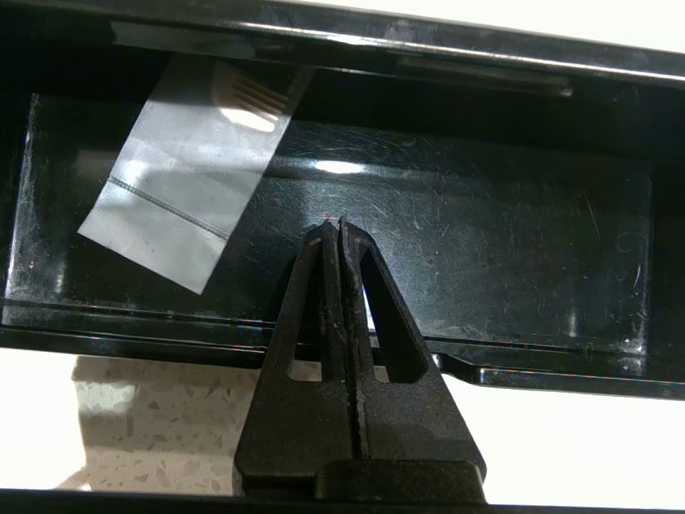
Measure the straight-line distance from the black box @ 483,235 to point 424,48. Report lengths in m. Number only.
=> 0.076
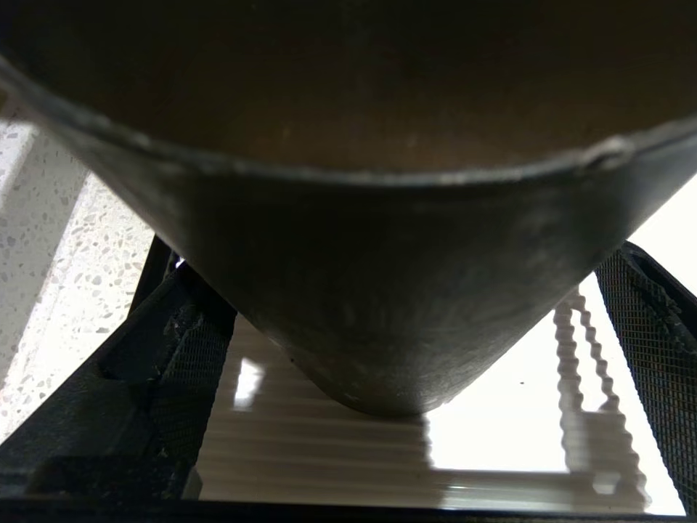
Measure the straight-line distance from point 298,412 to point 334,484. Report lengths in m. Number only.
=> 0.021
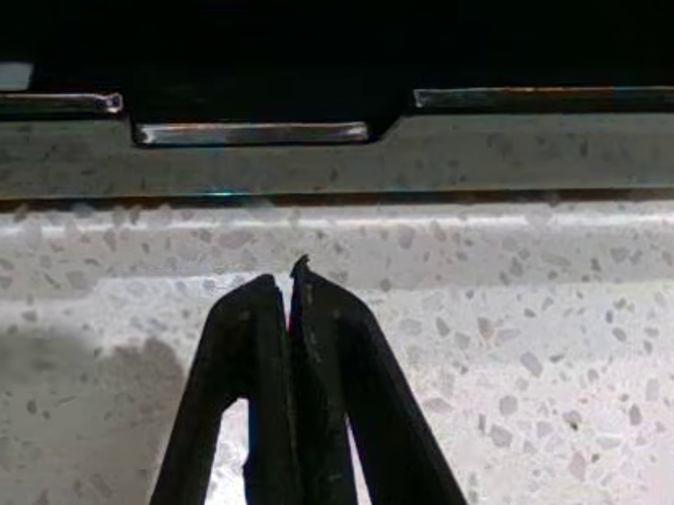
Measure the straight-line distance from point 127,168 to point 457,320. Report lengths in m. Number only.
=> 0.077
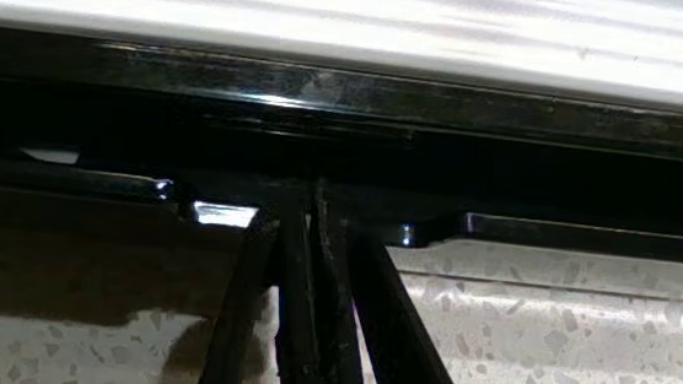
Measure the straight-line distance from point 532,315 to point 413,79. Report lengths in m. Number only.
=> 0.086
